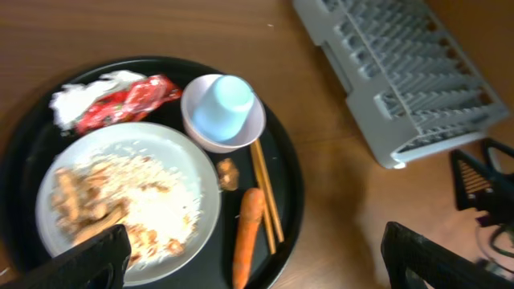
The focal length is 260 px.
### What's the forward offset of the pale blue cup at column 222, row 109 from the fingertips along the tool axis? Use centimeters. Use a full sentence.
The gripper's remaining advance to be level with the pale blue cup at column 222, row 109 is 24.3 cm.

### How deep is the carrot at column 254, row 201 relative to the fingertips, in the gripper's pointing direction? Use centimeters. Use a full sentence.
The forward offset of the carrot at column 254, row 201 from the gripper's fingertips along the gripper's pointing direction is 20.6 cm.

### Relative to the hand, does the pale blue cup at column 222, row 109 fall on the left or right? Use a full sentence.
To bring the tool in line with the pale blue cup at column 222, row 109, nudge it left.

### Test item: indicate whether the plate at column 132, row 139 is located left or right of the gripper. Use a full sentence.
For alignment with the plate at column 132, row 139, the direction of travel is left.

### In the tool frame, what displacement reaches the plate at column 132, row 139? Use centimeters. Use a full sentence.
In gripper coordinates, the offset from the fingertips to the plate at column 132, row 139 is 15.9 cm left, 6.8 cm down and 23.1 cm forward.

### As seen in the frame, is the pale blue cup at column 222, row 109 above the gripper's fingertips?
Yep.

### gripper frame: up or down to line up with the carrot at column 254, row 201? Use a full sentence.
For pointing at the carrot at column 254, row 201, the required vertical shift in the gripper's own frame is down.

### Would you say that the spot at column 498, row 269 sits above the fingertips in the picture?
Nope.

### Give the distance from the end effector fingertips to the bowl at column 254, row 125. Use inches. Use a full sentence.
The distance separating the bowl at column 254, row 125 from the fingertips is 11.7 in.

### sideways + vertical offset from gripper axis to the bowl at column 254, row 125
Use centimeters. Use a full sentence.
In the gripper's frame, pointing the fingers straight at the bowl at column 254, row 125 calls for a shift of 0.5 cm left and 7.2 cm down.

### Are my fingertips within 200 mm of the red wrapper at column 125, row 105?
nope

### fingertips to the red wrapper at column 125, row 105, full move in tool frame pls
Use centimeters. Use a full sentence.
The fingertips will meet the red wrapper at column 125, row 105 after a gripper-frame move of 17.0 cm left, 3.0 cm down and 25.2 cm forward.

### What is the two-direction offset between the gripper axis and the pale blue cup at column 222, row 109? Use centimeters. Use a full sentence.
In the tool frame, pointing the fingers straight at the pale blue cup at column 222, row 109 calls for a shift of 4.4 cm left and 3.2 cm down.

